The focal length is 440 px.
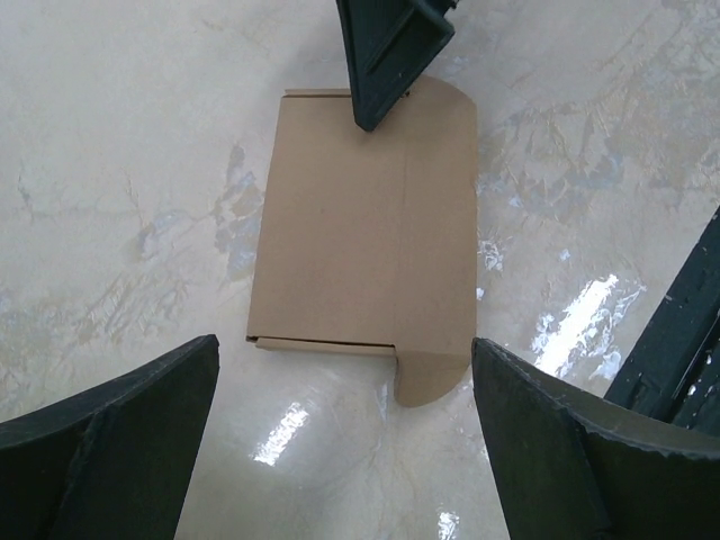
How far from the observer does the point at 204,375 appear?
0.133 metres

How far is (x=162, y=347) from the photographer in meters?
0.330

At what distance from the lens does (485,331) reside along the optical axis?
310 mm

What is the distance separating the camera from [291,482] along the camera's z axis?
11.74 inches

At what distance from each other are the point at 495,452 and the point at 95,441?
9.7 cm

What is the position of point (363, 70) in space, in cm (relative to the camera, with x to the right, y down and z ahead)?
(-0.2, -11.5, 24.7)

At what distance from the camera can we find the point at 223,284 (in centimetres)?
33.7

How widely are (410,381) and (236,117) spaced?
263mm

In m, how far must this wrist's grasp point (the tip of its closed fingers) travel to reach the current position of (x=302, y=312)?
0.128

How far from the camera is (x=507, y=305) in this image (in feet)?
1.026

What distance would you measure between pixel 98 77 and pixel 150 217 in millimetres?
155

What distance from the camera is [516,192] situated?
33.2 cm

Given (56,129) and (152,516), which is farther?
(56,129)

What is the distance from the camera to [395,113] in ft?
0.986

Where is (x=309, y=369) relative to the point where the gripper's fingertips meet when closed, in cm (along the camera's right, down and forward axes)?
(-3.3, 4.5, 16.7)

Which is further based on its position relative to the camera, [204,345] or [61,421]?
[204,345]

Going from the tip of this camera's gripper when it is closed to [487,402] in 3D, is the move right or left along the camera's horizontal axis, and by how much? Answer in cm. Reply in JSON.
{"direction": "right", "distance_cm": 4.3}

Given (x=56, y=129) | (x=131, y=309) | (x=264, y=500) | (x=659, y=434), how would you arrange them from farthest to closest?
(x=56, y=129) > (x=131, y=309) > (x=264, y=500) > (x=659, y=434)

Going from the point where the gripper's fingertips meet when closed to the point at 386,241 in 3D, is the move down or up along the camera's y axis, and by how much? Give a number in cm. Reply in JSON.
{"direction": "up", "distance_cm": 4.5}

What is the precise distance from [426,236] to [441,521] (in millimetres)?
185

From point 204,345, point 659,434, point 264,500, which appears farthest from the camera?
point 264,500

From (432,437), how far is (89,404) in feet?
0.811

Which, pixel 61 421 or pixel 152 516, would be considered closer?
pixel 61 421

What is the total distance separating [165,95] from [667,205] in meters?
0.418

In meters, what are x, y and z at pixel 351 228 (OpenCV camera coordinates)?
(-0.010, -0.028, 0.280)

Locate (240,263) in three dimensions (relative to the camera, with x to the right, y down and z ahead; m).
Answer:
(-0.098, -0.008, 0.340)

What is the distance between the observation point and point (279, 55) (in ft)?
1.255
